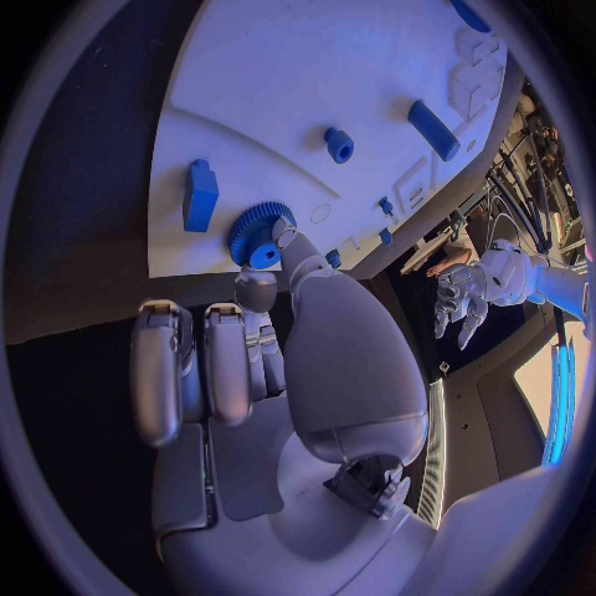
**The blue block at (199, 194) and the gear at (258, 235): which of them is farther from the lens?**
The gear, by depth.

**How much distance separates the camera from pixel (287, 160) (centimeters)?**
Its depth is about 9.3 cm.

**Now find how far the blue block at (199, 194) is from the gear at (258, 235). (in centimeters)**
It's about 6.2 cm.

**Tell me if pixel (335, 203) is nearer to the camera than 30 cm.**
yes

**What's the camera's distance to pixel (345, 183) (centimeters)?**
Close to 11.9 cm.

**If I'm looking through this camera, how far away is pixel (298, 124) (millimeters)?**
It's 65 mm away.

